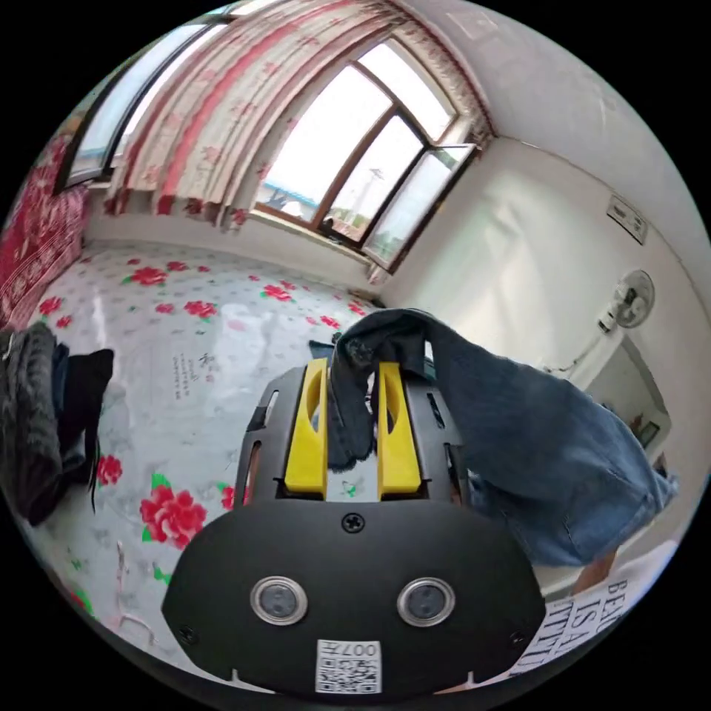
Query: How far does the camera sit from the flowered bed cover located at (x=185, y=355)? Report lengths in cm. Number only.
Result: 62.2
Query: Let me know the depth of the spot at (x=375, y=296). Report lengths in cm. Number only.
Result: 258.0
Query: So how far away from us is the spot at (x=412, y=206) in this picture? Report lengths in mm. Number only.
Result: 1787
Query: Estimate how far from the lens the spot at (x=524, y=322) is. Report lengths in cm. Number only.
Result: 162.0
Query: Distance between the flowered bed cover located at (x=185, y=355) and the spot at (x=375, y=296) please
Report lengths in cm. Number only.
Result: 228.8
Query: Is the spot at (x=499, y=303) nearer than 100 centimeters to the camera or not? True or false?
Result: false
